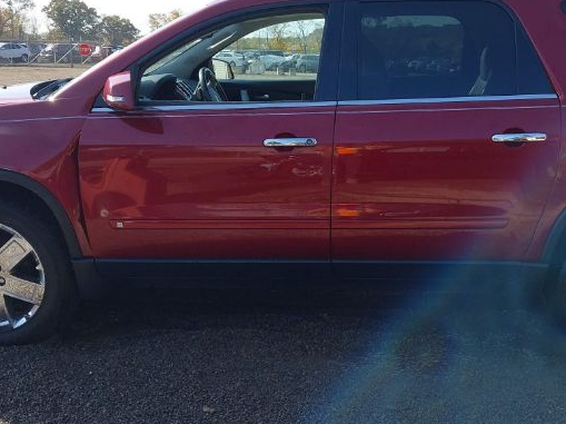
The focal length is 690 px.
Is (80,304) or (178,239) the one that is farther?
(80,304)

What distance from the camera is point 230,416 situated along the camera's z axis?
3.13 meters

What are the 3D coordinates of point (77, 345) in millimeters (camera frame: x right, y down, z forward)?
(-1096, 712, 3861)

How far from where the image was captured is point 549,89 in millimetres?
3255

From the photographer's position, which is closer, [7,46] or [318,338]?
[318,338]

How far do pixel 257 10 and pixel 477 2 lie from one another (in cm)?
113

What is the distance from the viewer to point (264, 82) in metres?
4.53

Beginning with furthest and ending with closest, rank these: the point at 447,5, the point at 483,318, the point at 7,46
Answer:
the point at 7,46 > the point at 483,318 > the point at 447,5

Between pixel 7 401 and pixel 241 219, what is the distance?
1349 millimetres

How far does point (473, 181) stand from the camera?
10.8ft

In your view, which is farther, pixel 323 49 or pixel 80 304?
pixel 80 304

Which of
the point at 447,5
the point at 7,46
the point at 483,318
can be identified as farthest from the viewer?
the point at 7,46

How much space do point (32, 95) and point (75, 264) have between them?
101 cm

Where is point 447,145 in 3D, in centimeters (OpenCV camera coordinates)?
(79, -32, 325)

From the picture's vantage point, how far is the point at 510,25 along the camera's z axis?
10.9ft

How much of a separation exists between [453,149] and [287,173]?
81 cm

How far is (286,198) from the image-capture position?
3417 millimetres

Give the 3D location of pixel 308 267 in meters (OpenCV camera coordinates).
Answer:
(0.13, 0.28, 3.54)

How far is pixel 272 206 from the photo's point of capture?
3441mm

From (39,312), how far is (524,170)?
2597 millimetres

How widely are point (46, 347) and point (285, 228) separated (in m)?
1.47

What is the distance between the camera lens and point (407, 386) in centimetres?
332

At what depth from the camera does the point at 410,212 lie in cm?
337
